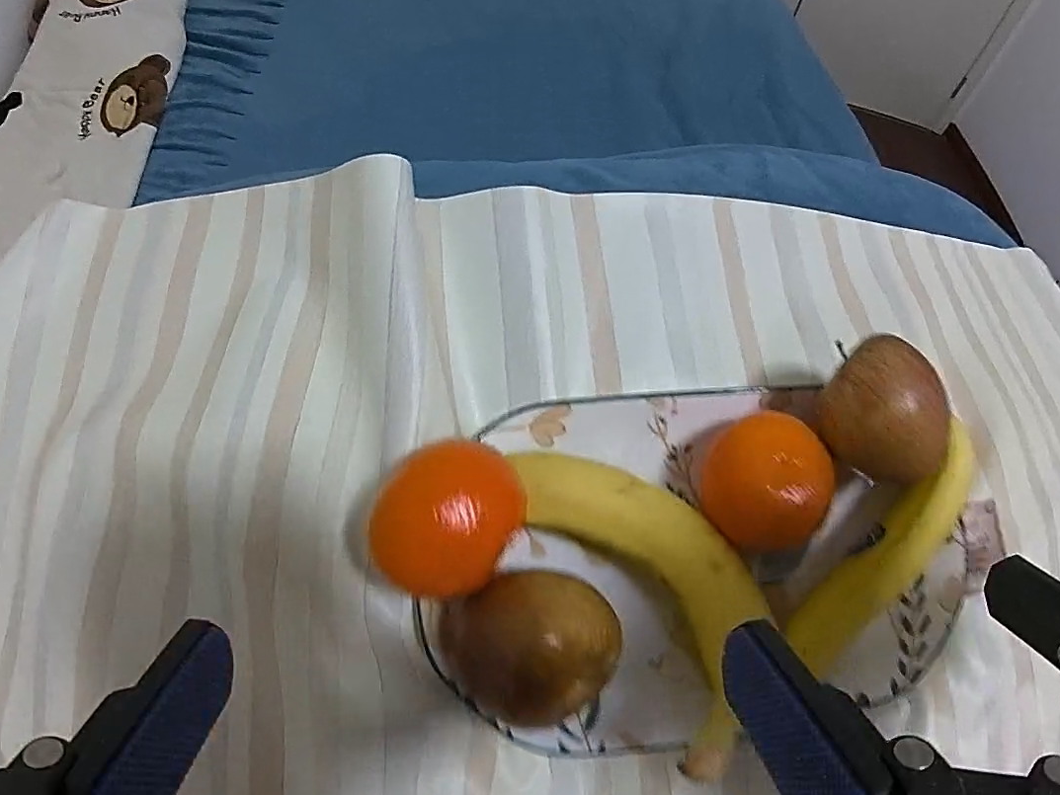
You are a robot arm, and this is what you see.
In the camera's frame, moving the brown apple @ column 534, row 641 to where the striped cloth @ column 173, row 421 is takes 0.155 meters left, 0.079 meters up and 0.046 meters forward.
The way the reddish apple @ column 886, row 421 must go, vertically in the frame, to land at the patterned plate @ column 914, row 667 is down.
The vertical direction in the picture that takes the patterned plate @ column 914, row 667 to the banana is up.
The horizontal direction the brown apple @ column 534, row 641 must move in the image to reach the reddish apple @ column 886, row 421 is right.
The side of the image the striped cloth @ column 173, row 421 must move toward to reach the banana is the right.
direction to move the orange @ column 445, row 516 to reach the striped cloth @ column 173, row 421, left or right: left
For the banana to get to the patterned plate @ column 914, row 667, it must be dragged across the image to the right.
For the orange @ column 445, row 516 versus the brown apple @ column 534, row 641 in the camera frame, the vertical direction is up.
